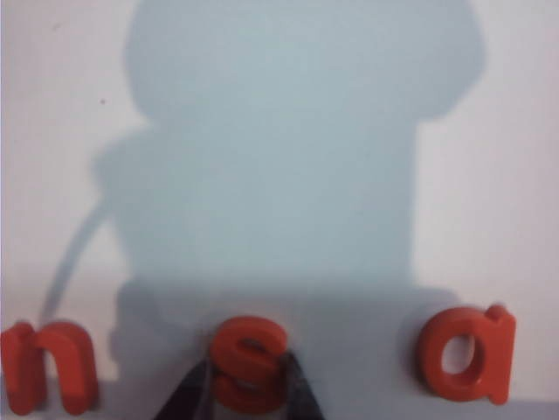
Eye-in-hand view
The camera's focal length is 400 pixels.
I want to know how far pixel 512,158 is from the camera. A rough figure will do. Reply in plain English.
Looking through the camera, pixel 512,158 is about 9 centimetres away.
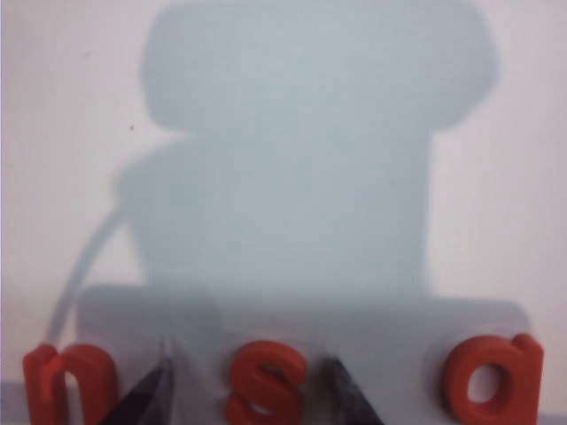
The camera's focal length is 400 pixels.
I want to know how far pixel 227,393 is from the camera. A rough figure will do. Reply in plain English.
Looking through the camera, pixel 227,393 is about 10 centimetres away.
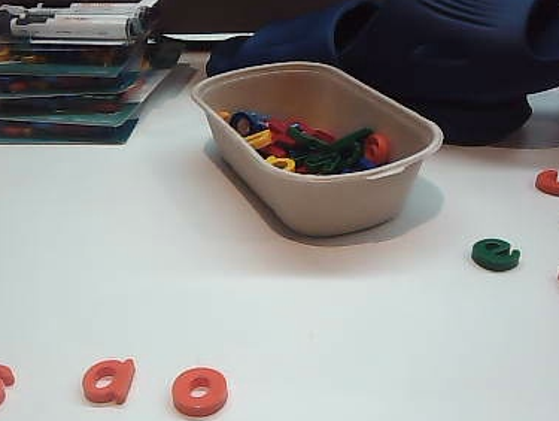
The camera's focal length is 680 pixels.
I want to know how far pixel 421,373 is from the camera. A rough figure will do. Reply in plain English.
Looking through the camera, pixel 421,373 is about 31 centimetres away.
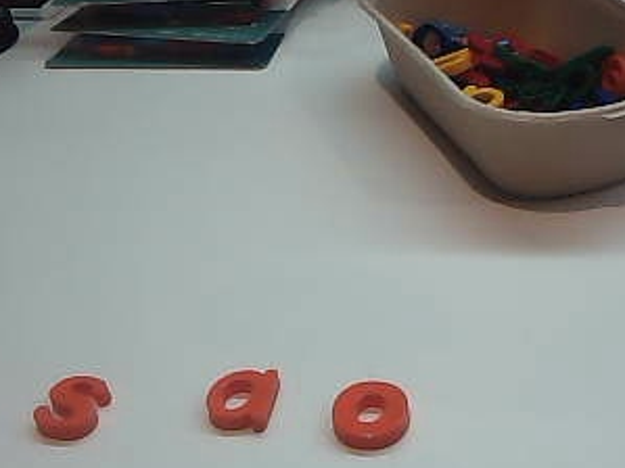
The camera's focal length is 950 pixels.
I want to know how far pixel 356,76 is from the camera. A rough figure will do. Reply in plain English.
Looking through the camera, pixel 356,76 is about 52 centimetres away.
